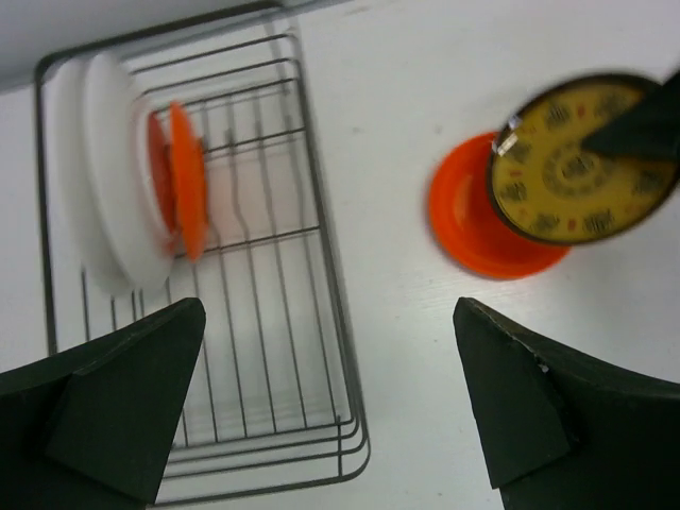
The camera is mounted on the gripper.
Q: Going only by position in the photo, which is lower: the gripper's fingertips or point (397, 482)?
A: Point (397, 482) is lower in the photo.
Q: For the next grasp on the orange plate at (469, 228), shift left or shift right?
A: Right, as far as I can tell.
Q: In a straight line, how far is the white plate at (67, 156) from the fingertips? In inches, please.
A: Estimated at 8.6 in.
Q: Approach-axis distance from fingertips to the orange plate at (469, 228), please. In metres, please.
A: About 0.204 m.
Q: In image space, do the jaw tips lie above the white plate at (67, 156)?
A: No.
